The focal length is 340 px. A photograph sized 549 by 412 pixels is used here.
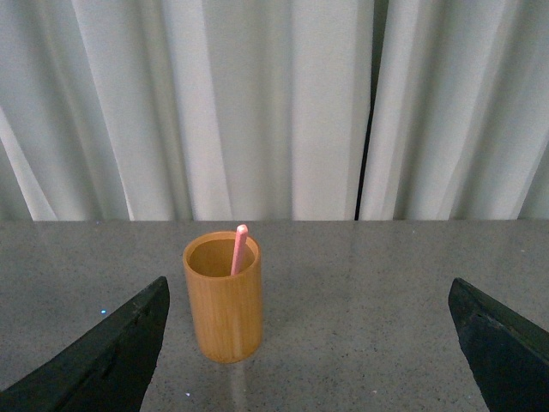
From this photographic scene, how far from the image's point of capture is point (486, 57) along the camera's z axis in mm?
490

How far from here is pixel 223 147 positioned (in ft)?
1.907

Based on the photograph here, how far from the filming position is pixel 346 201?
25.63 inches

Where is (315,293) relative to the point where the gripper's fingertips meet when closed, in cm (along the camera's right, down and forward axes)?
(5.0, 9.7, 39.2)

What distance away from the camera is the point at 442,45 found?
1.742 feet

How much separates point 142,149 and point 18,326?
0.316 m

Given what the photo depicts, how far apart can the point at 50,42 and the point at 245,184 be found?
39.1 centimetres

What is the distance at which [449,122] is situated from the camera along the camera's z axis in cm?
56.4

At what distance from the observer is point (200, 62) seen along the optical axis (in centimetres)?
50.4

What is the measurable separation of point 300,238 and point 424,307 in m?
0.231

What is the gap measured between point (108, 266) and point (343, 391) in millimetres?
405

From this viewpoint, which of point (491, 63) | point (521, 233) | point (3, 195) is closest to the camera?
point (491, 63)

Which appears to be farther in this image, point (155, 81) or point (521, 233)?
point (521, 233)

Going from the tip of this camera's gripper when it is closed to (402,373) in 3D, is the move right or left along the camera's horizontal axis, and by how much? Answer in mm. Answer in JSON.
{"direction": "right", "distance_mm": 135}

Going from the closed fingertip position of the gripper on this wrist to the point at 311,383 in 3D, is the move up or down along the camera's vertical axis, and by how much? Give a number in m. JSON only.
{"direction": "down", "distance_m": 0.167}

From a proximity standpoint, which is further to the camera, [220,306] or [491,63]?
[491,63]

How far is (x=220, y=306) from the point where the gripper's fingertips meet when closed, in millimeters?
264

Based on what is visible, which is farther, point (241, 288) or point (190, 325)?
point (190, 325)

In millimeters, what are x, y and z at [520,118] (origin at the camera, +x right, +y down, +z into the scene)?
(420, -157, 580)

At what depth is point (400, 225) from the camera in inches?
25.36

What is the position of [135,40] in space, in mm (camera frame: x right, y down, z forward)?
(-211, -256, 511)

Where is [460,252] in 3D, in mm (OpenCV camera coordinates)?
(311, 71, 570)

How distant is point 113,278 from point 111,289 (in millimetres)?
25

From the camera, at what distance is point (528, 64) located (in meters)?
0.544

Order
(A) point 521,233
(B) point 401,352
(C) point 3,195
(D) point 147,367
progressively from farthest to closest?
(C) point 3,195
(A) point 521,233
(B) point 401,352
(D) point 147,367

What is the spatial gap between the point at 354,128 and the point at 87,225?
0.531 m

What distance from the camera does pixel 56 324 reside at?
450 millimetres
